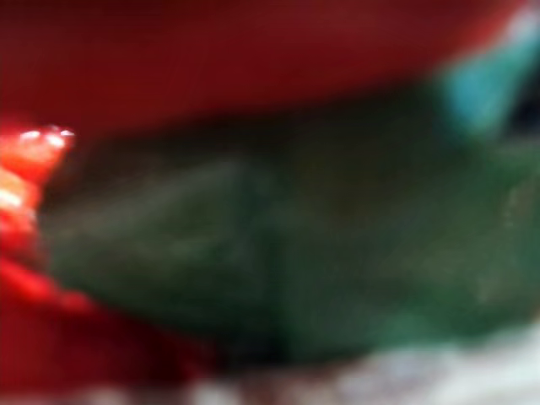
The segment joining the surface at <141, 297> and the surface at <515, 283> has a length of eleven centimetres.
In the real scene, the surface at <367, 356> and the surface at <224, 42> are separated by ten centimetres, point to point.
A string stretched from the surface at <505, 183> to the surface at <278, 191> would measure six centimetres.
